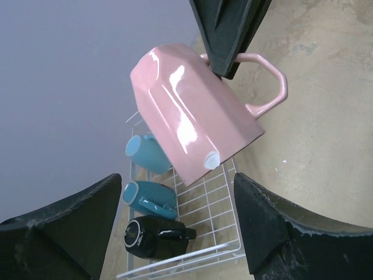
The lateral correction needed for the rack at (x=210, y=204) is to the right.
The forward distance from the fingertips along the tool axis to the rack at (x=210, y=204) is 159 mm.
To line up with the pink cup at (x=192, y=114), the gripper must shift right.
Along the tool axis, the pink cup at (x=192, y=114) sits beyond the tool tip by 44 mm.
